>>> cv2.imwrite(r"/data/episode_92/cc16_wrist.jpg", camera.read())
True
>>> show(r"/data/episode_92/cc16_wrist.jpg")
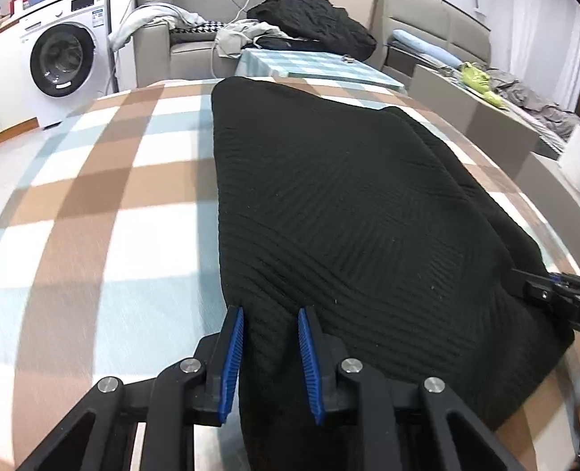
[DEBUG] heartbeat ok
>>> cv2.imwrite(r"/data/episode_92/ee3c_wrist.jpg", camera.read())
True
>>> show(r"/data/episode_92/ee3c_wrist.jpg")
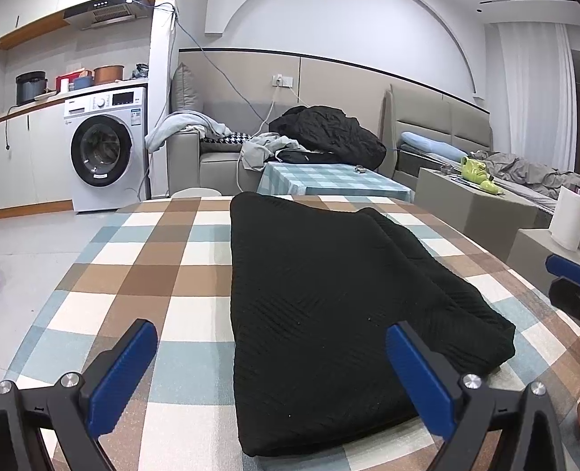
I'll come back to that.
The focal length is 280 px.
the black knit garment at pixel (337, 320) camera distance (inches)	9.6
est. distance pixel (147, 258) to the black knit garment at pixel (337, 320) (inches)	11.0
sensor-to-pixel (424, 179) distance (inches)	44.5
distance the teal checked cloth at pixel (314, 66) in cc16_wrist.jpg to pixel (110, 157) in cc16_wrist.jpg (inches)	44.3
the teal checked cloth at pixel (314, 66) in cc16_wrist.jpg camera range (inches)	42.6
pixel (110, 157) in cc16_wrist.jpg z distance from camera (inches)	9.9
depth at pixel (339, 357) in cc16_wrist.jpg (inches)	3.2
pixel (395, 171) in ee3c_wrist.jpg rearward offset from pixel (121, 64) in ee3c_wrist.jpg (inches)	41.4
